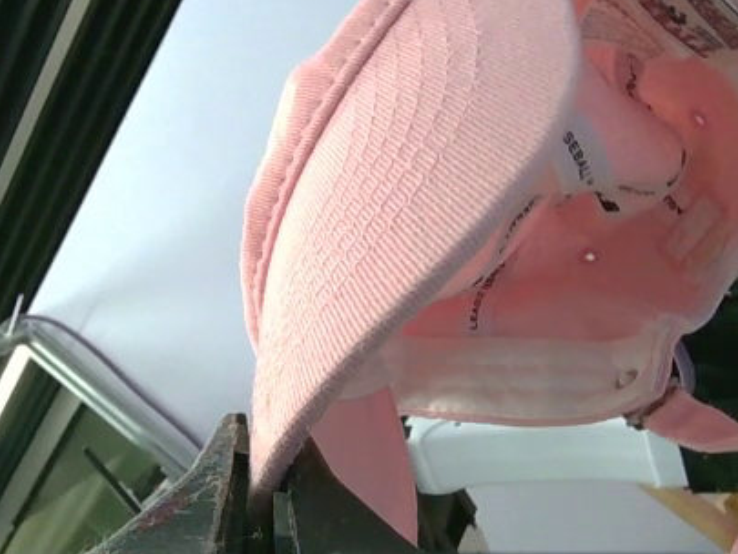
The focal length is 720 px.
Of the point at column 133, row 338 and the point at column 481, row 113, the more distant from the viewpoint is the point at column 133, row 338.
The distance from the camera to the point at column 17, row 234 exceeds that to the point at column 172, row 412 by 1.831 m.
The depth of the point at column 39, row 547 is 4.262 m.
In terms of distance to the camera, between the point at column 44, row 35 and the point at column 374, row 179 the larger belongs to the point at column 44, row 35.
